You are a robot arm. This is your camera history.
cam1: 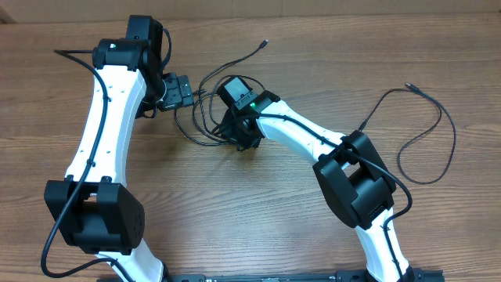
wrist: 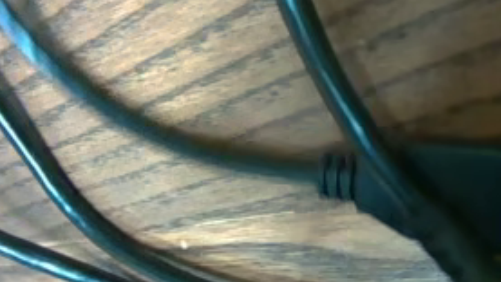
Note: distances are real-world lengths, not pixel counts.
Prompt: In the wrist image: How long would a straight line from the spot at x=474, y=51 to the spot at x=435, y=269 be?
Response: 4.0 cm

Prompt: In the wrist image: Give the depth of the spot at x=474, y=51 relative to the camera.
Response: 8.2 cm

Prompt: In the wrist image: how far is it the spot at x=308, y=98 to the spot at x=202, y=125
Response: 2.4 cm

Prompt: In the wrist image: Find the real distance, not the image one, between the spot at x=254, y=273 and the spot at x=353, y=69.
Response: 5.0 cm

